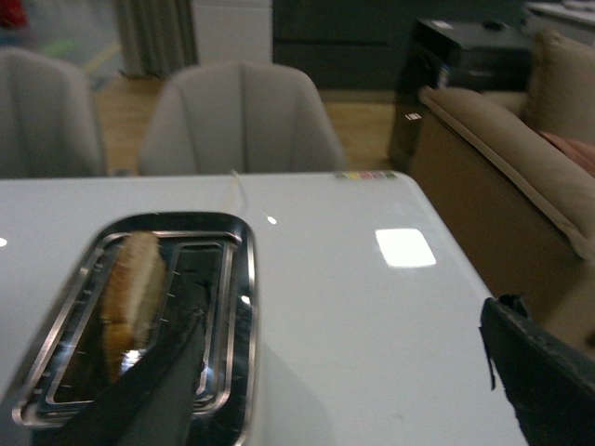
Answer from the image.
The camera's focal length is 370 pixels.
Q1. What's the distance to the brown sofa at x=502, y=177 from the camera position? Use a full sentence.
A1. The camera is separated from the brown sofa at x=502, y=177 by 44.8 inches.

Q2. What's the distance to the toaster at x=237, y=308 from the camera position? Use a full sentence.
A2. The camera is separated from the toaster at x=237, y=308 by 10.9 inches.

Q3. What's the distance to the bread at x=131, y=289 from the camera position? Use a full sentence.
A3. The camera is separated from the bread at x=131, y=289 by 10.0 inches.

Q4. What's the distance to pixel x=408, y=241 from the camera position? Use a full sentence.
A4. The camera is separated from pixel x=408, y=241 by 25.0 inches.

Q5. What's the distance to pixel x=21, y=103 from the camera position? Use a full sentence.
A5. The camera is separated from pixel x=21, y=103 by 32.6 inches.

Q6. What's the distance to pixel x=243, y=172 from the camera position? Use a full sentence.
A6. The camera is separated from pixel x=243, y=172 by 37.3 inches.

